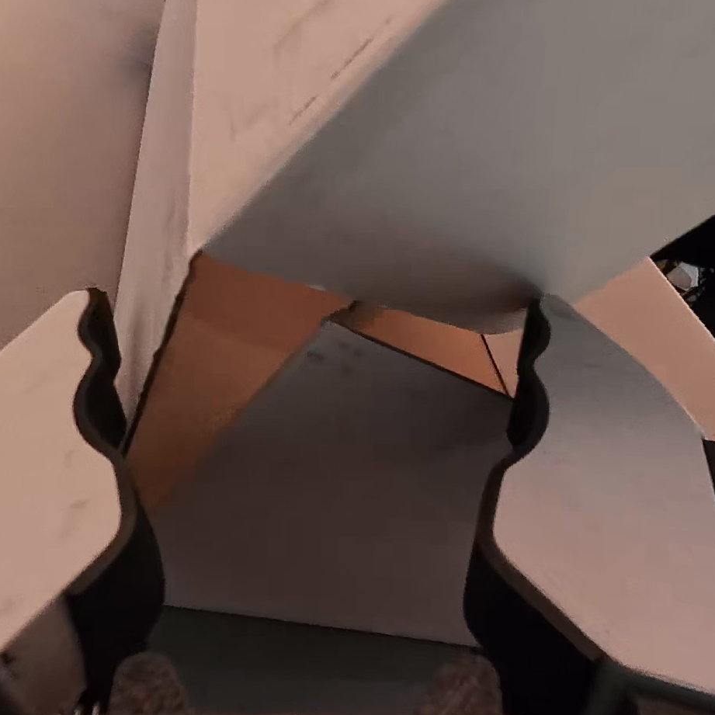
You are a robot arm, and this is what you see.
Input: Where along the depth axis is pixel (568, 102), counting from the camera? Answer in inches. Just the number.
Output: 3.4
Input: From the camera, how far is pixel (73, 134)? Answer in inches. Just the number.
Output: 10.2
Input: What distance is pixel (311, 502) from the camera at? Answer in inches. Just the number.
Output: 5.3
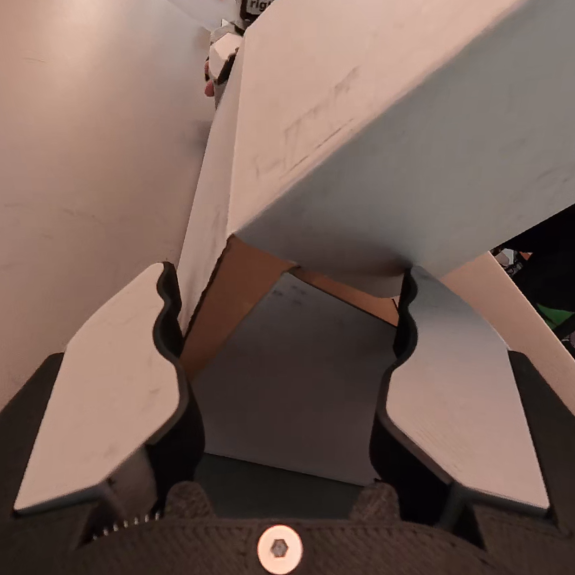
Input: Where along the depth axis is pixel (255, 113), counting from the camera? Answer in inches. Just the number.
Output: 5.4
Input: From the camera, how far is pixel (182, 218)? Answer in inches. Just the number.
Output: 10.5
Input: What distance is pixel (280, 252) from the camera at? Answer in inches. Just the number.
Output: 3.9
